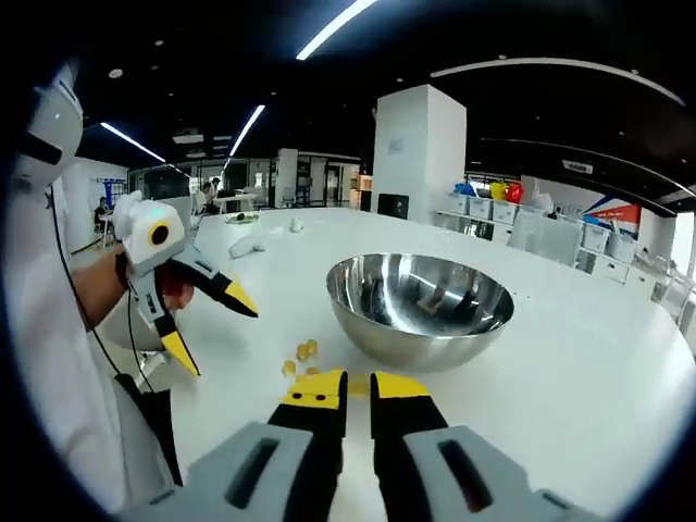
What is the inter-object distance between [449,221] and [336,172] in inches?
155.18

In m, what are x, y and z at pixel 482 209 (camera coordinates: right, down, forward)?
(1.345, -0.568, 2.193)

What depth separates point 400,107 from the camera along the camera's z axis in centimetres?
271.3

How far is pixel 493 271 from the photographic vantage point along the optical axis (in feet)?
1.85

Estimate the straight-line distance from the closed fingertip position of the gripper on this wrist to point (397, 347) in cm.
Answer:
3.8

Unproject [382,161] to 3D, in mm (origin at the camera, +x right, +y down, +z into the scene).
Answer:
(355, -1479, 3158)

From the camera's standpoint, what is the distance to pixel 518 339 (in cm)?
26.9

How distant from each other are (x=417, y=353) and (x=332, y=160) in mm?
6226

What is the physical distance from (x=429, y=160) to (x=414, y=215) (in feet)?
2.43

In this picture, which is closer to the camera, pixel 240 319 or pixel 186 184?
pixel 240 319

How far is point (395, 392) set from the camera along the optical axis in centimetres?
8.4

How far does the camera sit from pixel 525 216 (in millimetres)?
1120

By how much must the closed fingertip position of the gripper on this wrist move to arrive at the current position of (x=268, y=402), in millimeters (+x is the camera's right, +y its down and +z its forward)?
(-94, 75, 44)

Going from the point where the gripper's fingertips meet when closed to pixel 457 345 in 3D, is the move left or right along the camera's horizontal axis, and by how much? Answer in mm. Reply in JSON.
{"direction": "right", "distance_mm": 62}

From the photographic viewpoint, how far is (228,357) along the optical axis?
21.9 cm

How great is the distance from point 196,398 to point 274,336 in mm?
134

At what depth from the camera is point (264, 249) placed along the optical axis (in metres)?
0.63

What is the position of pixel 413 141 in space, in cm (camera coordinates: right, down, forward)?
(72.6, -156.5, 265.3)

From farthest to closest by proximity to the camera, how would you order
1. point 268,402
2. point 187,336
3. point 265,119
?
point 265,119
point 187,336
point 268,402

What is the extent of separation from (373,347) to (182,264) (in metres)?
0.23

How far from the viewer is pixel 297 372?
0.710 ft

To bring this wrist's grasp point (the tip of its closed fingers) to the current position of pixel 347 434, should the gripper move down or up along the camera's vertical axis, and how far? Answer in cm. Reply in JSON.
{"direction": "down", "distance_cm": 8.7}

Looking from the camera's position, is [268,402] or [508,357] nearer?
[268,402]

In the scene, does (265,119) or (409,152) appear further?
(265,119)

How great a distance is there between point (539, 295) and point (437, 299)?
368mm

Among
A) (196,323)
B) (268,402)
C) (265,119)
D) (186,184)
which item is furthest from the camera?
(186,184)

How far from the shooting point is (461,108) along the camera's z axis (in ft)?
8.90
